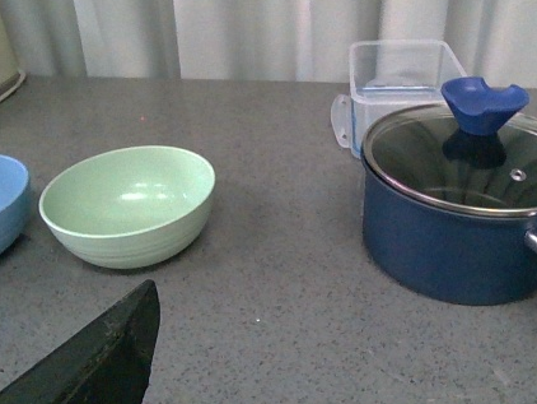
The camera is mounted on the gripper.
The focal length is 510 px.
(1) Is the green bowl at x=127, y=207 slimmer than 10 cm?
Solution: no
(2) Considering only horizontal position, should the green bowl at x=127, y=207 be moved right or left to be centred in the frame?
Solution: right
